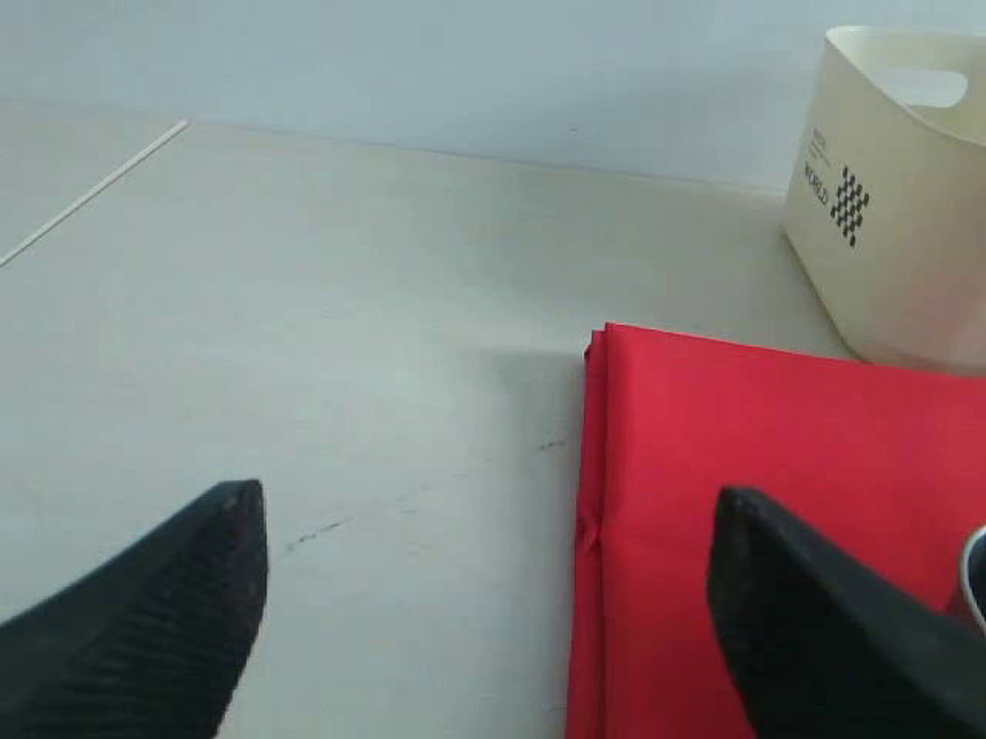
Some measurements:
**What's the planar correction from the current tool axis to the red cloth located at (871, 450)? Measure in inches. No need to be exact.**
right by 7, then down by 4

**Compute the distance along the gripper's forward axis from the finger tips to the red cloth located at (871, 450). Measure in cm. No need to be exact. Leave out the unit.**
22

